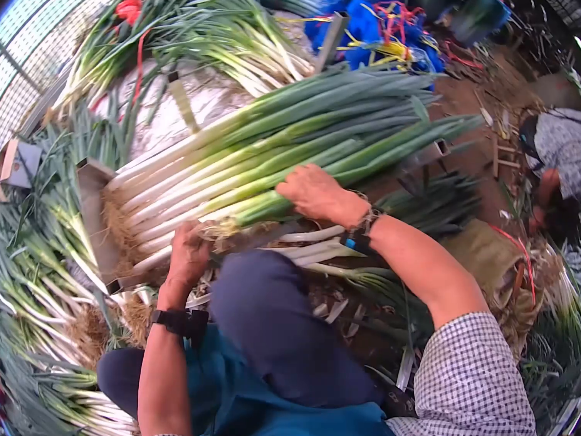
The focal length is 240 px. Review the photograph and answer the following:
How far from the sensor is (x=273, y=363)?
0.887 ft

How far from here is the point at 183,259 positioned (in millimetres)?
367

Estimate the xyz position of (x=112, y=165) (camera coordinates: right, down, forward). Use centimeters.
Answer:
(-63.2, -19.5, 65.1)

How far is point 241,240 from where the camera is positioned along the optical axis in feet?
1.682

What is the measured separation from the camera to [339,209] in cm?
37.1

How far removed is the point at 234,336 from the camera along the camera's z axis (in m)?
0.259

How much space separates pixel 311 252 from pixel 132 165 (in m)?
0.538

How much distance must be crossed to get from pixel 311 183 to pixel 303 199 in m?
0.031

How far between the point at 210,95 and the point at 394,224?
2.596 ft

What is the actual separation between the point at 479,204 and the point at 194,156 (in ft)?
3.892

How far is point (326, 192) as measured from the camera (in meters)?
0.394

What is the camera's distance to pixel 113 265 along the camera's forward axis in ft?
1.214

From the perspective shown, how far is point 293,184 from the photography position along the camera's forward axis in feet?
1.395

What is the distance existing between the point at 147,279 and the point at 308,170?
41.4 centimetres

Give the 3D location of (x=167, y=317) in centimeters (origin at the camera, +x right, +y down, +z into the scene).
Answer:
(-18.9, 14.9, 30.4)

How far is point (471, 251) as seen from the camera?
0.643 m

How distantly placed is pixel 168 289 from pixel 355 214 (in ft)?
1.051

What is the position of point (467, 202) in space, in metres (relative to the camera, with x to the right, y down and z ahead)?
(0.782, -0.077, 0.840)
